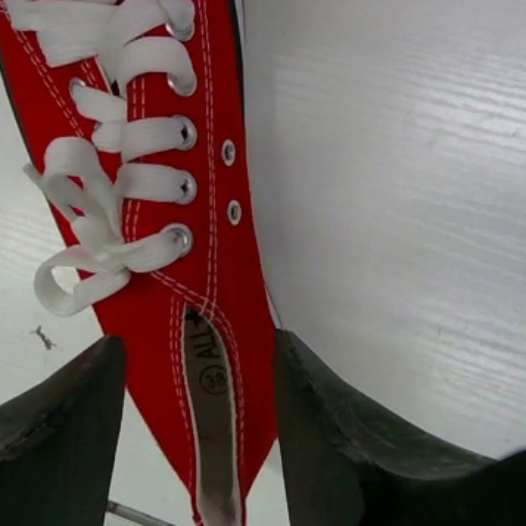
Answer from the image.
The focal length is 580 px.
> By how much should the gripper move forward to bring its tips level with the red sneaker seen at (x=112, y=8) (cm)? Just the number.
8.0
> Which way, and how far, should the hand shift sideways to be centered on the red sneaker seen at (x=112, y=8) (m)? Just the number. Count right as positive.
-0.024
